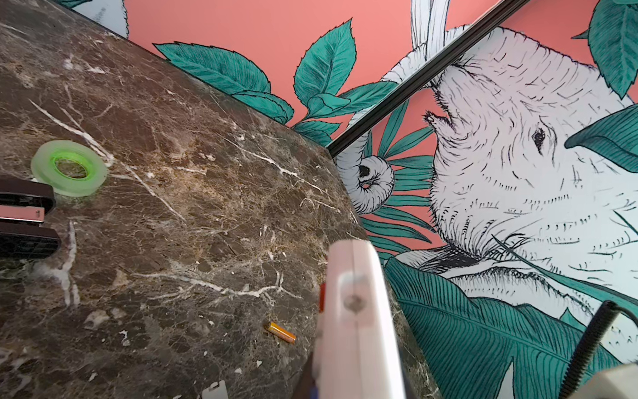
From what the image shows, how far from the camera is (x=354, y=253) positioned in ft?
0.270

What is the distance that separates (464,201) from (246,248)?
0.568 metres

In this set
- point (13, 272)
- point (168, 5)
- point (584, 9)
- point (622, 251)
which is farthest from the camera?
point (584, 9)

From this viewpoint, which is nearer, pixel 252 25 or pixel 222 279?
pixel 222 279

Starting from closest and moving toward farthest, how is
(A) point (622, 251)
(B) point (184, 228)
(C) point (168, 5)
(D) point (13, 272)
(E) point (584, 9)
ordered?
1. (D) point (13, 272)
2. (B) point (184, 228)
3. (C) point (168, 5)
4. (A) point (622, 251)
5. (E) point (584, 9)

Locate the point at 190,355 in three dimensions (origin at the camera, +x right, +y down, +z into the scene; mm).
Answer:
(-119, 137, 300)

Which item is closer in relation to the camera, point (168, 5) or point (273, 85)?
point (168, 5)

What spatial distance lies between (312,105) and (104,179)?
555 millimetres

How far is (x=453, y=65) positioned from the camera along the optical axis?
79.7 cm

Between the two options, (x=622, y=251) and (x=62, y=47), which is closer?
(x=62, y=47)

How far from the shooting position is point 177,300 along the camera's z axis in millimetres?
318

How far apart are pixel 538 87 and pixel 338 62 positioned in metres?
0.490

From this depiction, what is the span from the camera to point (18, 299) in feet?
0.771

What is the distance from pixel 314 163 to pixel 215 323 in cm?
49.9

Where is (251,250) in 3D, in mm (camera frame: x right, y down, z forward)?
(-92, 67, 434)

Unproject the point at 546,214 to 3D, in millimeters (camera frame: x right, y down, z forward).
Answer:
(520, 33, 627)

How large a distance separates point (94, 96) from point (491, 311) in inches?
31.96

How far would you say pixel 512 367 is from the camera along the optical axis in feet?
2.081

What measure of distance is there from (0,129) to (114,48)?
0.678 feet

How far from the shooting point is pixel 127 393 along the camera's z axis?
251 millimetres

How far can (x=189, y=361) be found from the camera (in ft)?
0.973

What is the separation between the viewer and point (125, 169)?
0.352 meters

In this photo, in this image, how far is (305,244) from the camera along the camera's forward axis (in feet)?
1.785
